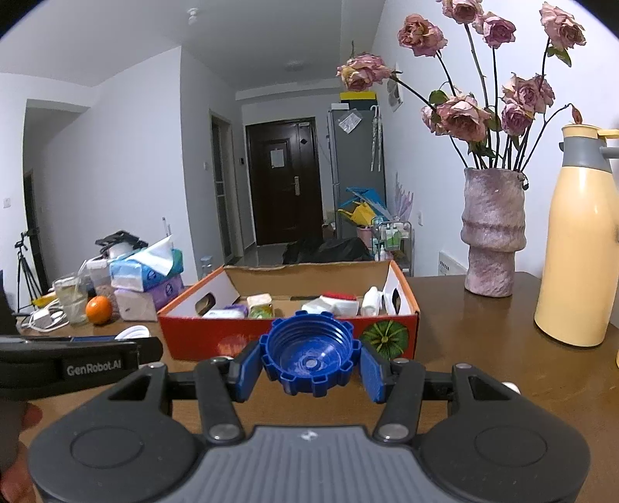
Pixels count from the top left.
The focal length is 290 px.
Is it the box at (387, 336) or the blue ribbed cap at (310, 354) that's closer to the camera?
Closer: the blue ribbed cap
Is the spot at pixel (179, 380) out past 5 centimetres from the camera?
yes
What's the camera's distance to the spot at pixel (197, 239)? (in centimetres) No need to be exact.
Roughly 282 centimetres from the viewpoint.
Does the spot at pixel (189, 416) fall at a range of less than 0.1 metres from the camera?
no
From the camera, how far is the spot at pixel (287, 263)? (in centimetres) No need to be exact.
Close to 154 centimetres.
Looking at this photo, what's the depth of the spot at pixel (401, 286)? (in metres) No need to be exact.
Maybe 0.40 metres.
